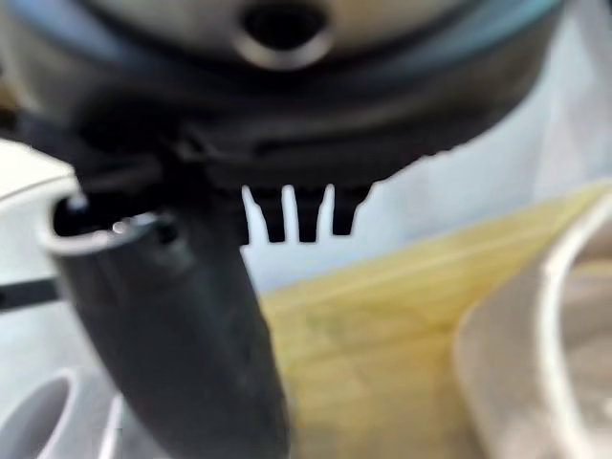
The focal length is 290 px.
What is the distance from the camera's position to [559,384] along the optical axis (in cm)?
8.9

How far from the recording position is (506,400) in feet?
0.349

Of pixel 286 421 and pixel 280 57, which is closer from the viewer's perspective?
pixel 280 57

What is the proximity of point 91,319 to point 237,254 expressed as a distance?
0.118 feet

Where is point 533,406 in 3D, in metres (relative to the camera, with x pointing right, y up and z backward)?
(0.074, -0.054, -0.093)

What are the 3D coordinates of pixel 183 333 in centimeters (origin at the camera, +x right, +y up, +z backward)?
(-3.0, -2.3, -7.0)

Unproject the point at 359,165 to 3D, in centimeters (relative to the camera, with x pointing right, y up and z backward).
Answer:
(1.2, 1.6, -6.2)

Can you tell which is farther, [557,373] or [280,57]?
[557,373]

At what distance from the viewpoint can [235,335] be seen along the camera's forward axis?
81mm

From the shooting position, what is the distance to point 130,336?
2.62 inches

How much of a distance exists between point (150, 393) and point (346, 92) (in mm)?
84

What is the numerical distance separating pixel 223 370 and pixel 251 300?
0.021 meters

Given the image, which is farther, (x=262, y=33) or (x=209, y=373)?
(x=209, y=373)

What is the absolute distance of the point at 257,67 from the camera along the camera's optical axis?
4.5 cm

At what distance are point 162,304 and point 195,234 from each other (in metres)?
0.017

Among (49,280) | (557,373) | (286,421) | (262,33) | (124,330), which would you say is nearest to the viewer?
(262,33)

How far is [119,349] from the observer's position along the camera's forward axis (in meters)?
0.068

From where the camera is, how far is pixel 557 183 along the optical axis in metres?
0.251

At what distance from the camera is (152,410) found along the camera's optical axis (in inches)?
3.06

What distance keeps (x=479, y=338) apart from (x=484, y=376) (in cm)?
1.8

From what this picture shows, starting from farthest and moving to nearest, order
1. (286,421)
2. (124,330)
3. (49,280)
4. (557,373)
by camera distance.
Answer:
(49,280)
(286,421)
(557,373)
(124,330)

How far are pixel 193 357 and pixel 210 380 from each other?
10 millimetres

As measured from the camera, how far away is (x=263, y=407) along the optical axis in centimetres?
9.7
